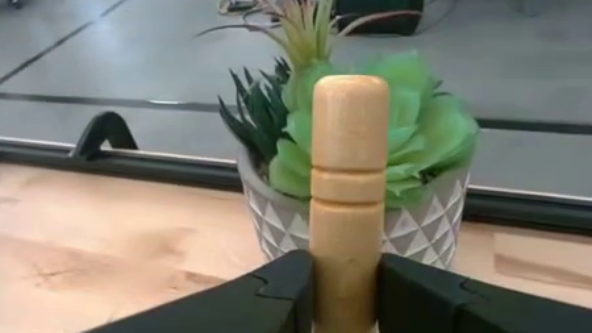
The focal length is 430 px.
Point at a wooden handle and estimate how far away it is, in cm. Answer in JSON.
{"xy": [351, 96], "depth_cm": 8.7}
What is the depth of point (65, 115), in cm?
242.2
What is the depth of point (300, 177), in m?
0.201
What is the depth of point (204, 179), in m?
0.416
